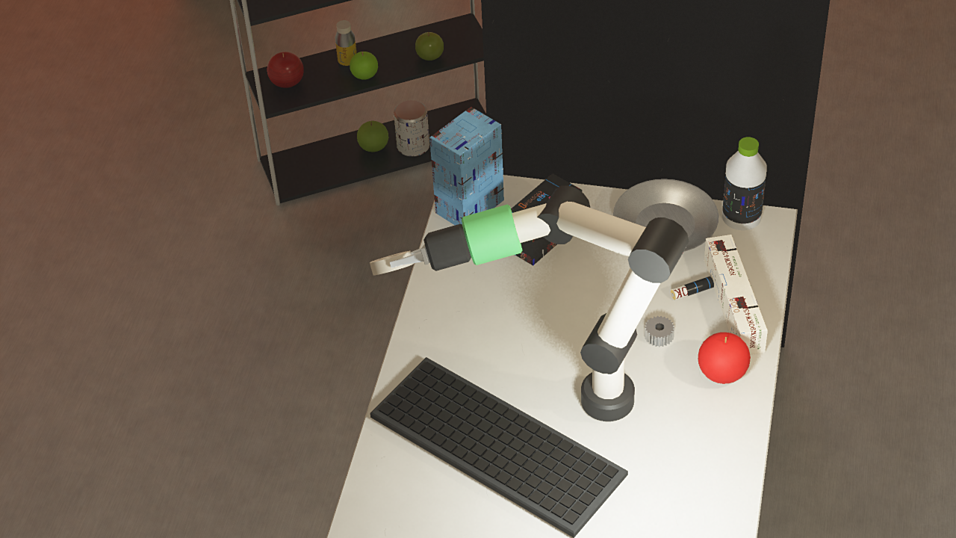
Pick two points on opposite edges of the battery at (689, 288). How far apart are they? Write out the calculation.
Actual size: about 6.8 cm
Opposite edges: (671, 295), (712, 281)
Size in pixels = sqrt((712 - 671)^2 + (295 - 281)^2) = 43 px
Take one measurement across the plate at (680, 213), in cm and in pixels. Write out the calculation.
Actual size: about 15.7 cm
Opposite edges: (630, 188), (714, 231)
Size in pixels = sqrt((714 - 630)^2 + (231 - 188)^2) = 94 px
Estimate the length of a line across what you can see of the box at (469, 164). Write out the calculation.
Actual size: about 11.2 cm
Opposite edges: (432, 168), (502, 162)
Size in pixels = sqrt((502 - 432)^2 + (168 - 162)^2) = 70 px
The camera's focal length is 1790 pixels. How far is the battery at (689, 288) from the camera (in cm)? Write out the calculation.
Depth = focal length * actual size / size in pixels = 1790 * 6.8 / 43 = 283.1 cm
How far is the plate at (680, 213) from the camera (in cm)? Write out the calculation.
Depth = focal length * actual size / size in pixels = 1790 * 15.7 / 94 = 299.0 cm
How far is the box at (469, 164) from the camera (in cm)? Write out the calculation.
Depth = focal length * actual size / size in pixels = 1790 * 11.2 / 70 = 286.4 cm
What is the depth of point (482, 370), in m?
2.629
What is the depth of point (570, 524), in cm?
241.8
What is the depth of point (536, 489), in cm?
246.1
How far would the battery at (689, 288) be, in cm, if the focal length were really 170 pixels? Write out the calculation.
Depth = focal length * actual size / size in pixels = 170 * 6.8 / 43 = 26.9 cm
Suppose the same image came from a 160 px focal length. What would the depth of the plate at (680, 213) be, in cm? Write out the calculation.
Depth = focal length * actual size / size in pixels = 160 * 15.7 / 94 = 26.7 cm
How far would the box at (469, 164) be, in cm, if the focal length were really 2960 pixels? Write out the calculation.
Depth = focal length * actual size / size in pixels = 2960 * 11.2 / 70 = 473.6 cm
